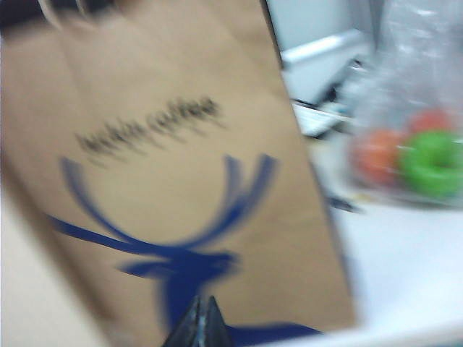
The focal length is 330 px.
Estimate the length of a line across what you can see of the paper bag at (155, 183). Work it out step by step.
Physical size ≈ 20.2 cm
Opposite edges: (48, 215), (300, 142)
Size in the image = √((300 − 48)² + (215 − 142)²) = 262 px
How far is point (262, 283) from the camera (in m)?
0.269
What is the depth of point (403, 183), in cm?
39.6
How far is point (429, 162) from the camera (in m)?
0.367
